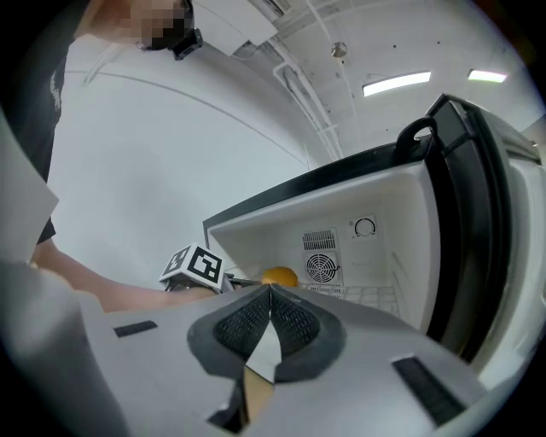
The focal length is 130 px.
Prompt: How far away from the viewer does the surface at <328, 312> sit? (Unit: centimetres)
Response: 6.3

Prompt: What's the depth of the surface at <299, 127> in this frame? (Unit: centimetres)
Response: 204.4

Prompt: Which of these two is further from the camera: the surface at <368, 292>, the surface at <197, 187>?
Response: surface at <197, 187>

Prompt: Can you tell how far the surface at <351, 133> is from the camera? (Unit: centimetres)
Response: 259.3

Prompt: In this picture, how far from the camera is the surface at <305, 270>? (Unit: centimetres)
Response: 33.6

Prompt: Distance of the surface at <357, 226> from the lens? (Unit: centimetres)
Response: 25.5

